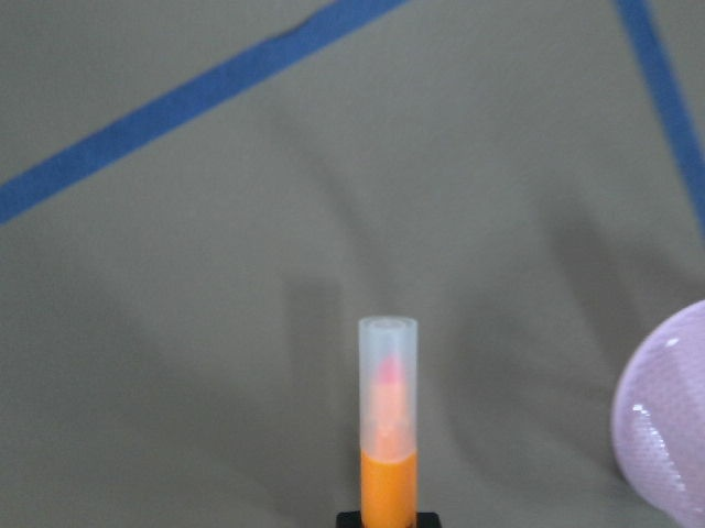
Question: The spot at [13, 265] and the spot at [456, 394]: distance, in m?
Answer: 0.168 m

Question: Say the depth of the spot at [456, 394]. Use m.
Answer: 0.198 m

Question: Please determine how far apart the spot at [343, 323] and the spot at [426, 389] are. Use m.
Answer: 0.042 m

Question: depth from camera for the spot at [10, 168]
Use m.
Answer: 0.175 m

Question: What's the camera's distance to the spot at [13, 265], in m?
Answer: 0.178 m

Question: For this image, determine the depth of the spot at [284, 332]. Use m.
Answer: 0.189 m

